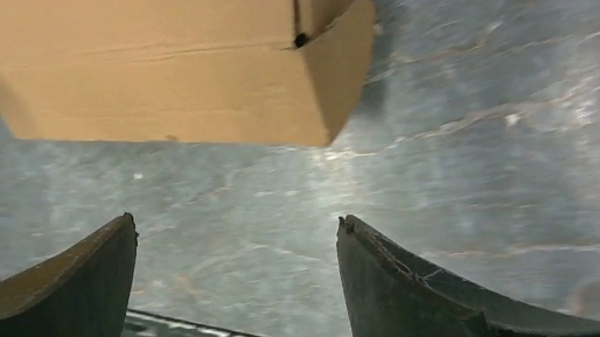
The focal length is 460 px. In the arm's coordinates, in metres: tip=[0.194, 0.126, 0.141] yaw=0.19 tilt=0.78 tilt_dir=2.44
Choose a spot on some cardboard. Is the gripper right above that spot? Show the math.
Cardboard: at (135, 18)
Going straight down, the gripper lands at: (359, 146)
Gap right in the image ≈ -0.100 m
Gap up in the image ≈ 0.068 m
Image right, in the arm's axes = (cos(yaw), sin(yaw)) = (cos(0.19), sin(0.19)) = (0.982, 0.189)
Image up, in the arm's axes = (-sin(yaw), cos(yaw)) = (-0.189, 0.982)
Move = gap right * image right + gap up * image up = -0.100 * (0.982, 0.189) + 0.068 * (-0.189, 0.982) = (-0.111, 0.048) m
Goal = tip + move = (0.194, 0.126) + (-0.111, 0.048) = (0.083, 0.174) m
Length of the move = sqrt((-0.111)^2 + 0.048^2) = 0.121 m
Lined up (within 0.02 m)? 0.121 >= 0.02, so no
